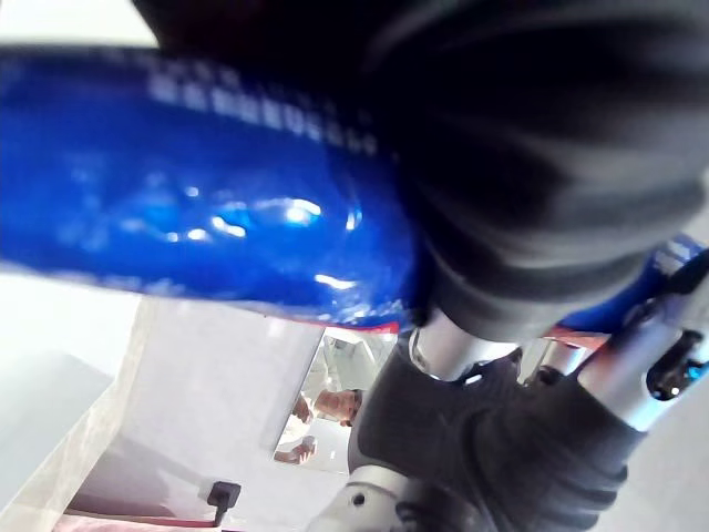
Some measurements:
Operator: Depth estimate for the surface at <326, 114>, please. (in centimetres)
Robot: The camera is 7.4 cm from the surface at <326, 114>.
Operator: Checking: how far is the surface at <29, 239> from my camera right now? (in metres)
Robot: I'd estimate 0.054 m.
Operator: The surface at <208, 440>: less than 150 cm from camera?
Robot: yes
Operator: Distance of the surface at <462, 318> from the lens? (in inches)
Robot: Estimated at 3.6 in.
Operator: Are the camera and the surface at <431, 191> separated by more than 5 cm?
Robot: yes
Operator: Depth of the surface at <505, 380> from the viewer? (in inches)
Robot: I'd estimate 7.6 in.
